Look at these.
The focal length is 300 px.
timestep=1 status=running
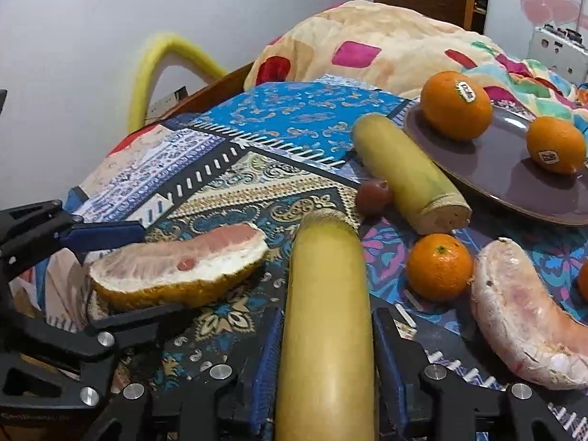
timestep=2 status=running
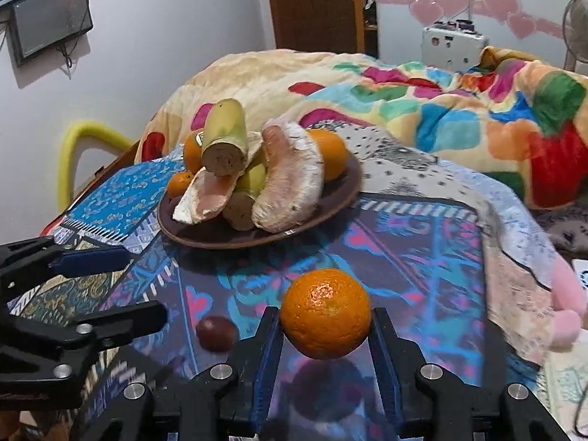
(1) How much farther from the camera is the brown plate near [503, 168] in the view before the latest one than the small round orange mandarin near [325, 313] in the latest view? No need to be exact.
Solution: 10 cm.
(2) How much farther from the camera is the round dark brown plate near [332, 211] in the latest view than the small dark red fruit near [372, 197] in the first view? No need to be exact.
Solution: 4 cm.
